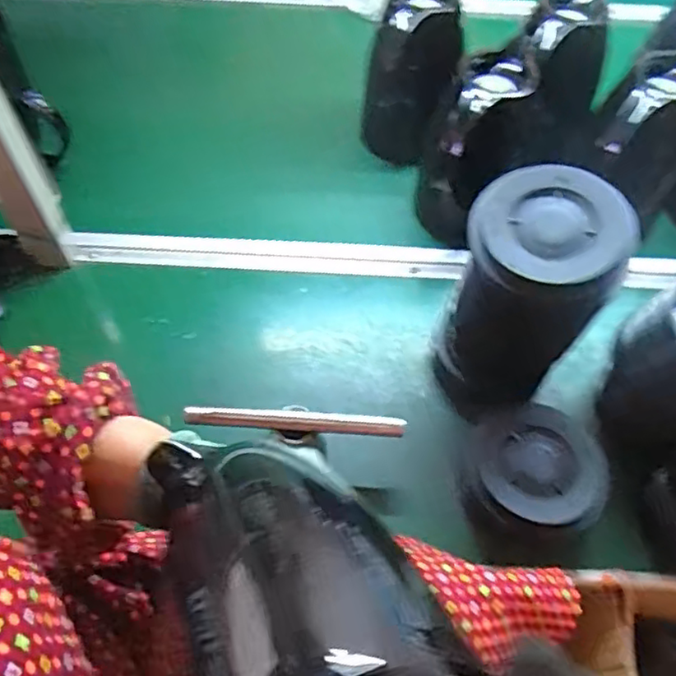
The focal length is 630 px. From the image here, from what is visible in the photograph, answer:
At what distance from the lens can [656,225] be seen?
771mm

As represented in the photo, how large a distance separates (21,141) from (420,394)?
1.564 feet

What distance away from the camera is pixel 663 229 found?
77.3 centimetres

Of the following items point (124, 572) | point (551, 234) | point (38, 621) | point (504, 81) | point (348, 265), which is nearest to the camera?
point (38, 621)

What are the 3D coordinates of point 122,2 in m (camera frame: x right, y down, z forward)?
(-0.346, -0.541, 1.019)

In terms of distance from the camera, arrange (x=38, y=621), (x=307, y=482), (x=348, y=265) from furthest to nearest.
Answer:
(x=348, y=265), (x=307, y=482), (x=38, y=621)

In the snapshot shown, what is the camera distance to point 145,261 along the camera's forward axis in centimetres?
75.0

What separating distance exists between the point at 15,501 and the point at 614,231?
453 mm

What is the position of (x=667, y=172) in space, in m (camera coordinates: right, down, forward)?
(0.382, -0.192, 0.735)

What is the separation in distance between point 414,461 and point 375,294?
0.208 meters

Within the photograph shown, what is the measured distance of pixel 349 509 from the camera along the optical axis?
0.356 metres

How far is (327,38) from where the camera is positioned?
106.1 cm

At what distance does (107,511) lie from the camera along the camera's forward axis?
383mm

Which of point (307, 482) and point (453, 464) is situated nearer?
point (307, 482)

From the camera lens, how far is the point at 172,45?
1.036 metres

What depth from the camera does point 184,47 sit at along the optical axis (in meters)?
1.043

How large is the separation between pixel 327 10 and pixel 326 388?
2.326 ft

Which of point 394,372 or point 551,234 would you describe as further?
point 394,372

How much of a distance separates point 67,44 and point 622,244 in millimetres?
869

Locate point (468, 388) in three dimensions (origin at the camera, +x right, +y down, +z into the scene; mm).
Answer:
(134, 52, 651)

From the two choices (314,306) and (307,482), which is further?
(314,306)

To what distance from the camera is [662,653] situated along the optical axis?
2.528 ft

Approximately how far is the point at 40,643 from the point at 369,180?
686 millimetres
